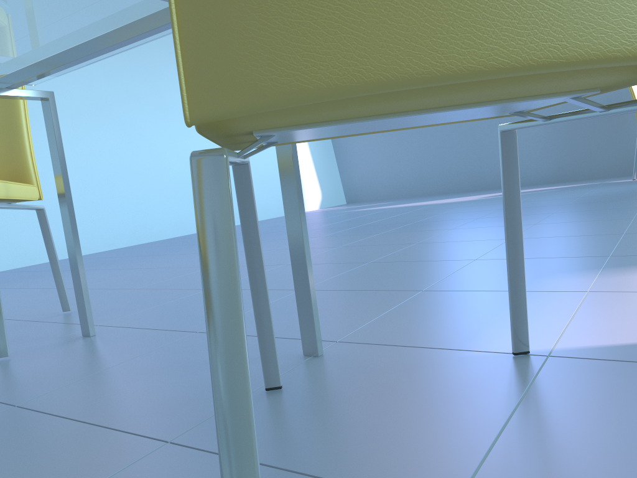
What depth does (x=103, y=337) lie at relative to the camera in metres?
1.24

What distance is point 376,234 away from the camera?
8.57 ft

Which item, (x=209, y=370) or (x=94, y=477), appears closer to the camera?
(x=94, y=477)

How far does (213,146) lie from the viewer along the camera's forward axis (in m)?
4.58

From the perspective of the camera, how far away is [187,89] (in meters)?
0.35

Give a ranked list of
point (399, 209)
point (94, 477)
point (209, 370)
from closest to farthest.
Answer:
point (94, 477), point (209, 370), point (399, 209)

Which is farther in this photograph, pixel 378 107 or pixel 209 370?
pixel 209 370

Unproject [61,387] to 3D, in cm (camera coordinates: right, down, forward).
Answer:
(-43, 25, 92)

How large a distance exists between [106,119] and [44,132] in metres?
0.45

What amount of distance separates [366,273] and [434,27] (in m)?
1.31

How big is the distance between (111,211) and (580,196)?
3.02m

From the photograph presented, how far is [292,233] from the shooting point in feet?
2.94

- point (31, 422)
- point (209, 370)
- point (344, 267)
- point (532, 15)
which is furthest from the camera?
point (344, 267)

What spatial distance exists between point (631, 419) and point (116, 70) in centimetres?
402

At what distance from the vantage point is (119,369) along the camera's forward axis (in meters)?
0.98

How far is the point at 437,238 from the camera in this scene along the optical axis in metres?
2.21

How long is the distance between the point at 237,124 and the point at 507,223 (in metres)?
0.49

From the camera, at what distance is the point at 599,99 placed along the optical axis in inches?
181

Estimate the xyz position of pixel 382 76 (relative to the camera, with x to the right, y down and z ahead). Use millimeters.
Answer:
(39, -97, 331)

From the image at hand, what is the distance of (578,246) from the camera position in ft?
5.30

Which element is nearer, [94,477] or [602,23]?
[602,23]

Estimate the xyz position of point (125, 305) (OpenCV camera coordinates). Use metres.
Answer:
(-0.56, 0.19, 1.60)

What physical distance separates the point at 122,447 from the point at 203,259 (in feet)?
1.40
